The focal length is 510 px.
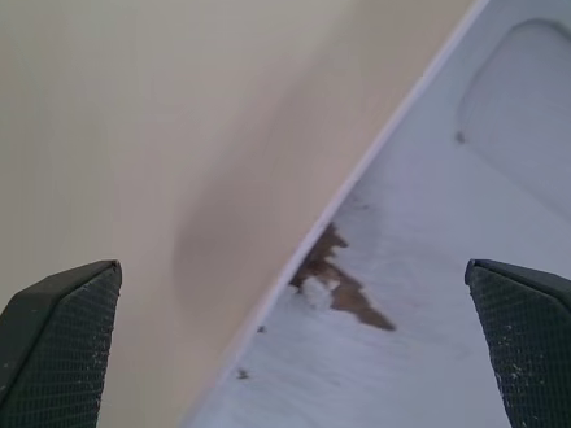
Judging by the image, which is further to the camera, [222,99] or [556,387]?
[222,99]

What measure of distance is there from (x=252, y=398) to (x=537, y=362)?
7.7 cm

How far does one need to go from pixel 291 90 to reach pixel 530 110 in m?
0.072

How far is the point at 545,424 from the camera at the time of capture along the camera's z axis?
3.02 inches

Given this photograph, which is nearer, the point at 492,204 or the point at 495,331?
the point at 495,331

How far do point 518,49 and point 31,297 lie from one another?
14.8 cm

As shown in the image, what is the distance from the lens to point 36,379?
62mm

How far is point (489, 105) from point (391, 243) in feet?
0.165

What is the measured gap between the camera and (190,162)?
135 mm

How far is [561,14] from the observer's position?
15.9 centimetres

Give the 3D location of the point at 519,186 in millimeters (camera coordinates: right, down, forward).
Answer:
(68, -8, 155)

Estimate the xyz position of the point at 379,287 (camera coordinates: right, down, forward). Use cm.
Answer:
(2.6, 2.1, 14.4)

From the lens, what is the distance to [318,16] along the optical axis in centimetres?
14.7

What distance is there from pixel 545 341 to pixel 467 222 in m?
0.075

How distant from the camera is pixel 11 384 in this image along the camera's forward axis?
5.7cm

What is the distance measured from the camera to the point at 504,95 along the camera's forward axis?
0.155 meters

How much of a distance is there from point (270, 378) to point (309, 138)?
66 mm

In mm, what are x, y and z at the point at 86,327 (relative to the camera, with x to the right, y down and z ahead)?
(-32, 18, 80)

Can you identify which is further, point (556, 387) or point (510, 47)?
point (510, 47)

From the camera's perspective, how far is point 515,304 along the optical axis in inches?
3.47

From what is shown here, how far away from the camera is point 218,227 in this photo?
133 mm
